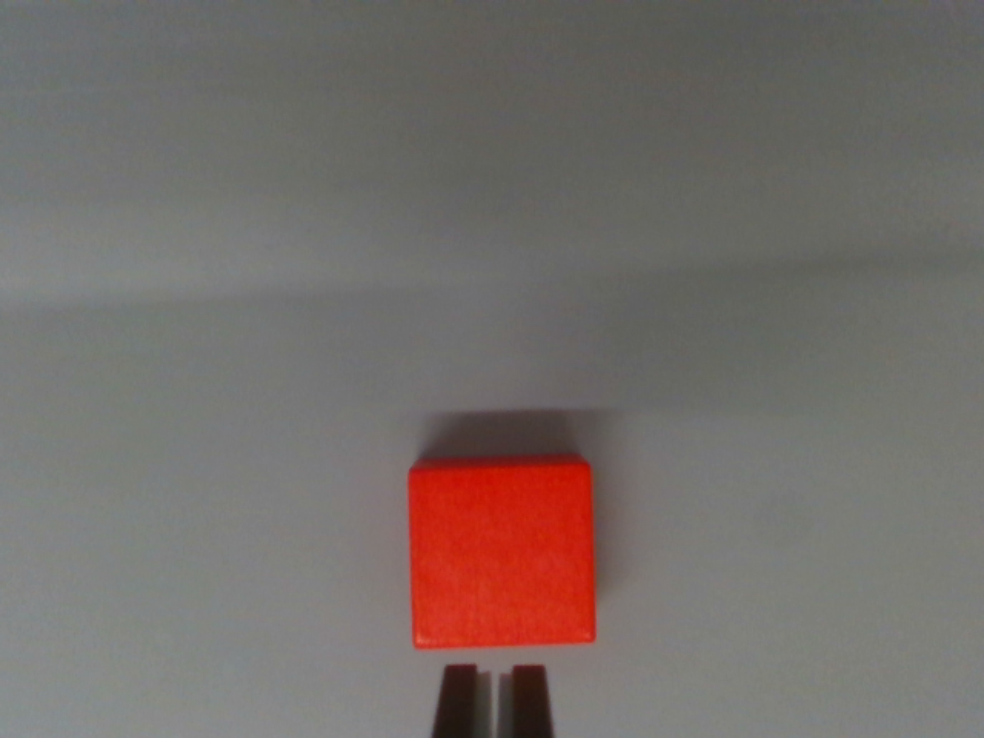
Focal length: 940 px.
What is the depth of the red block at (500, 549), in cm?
22.2
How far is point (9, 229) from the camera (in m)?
0.24
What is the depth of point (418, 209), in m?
0.24
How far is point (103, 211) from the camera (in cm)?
23.8
